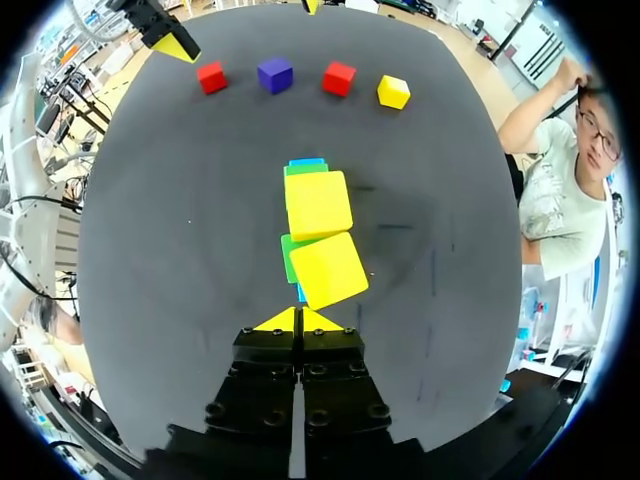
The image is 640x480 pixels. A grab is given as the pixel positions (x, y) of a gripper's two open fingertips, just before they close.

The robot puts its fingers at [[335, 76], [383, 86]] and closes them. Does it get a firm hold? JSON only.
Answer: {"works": false, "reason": "finger_hits_object"}

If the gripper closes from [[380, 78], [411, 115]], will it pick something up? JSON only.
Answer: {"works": true}

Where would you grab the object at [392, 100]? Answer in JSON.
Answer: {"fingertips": [[371, 91], [409, 100]]}

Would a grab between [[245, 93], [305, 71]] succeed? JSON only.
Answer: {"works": true}

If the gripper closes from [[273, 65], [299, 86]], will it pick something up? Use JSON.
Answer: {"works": true}

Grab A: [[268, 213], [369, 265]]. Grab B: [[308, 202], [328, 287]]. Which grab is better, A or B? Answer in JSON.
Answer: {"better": "A", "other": "too_narrow"}

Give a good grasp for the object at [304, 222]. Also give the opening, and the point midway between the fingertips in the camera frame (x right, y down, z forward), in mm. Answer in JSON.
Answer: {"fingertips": [[271, 250], [360, 234]], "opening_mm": 55, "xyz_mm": [6, 6, 128]}

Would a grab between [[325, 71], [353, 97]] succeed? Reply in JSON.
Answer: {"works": true}

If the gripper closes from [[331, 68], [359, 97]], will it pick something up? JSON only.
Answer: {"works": true}

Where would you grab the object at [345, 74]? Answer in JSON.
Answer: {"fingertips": [[318, 76], [359, 90]]}

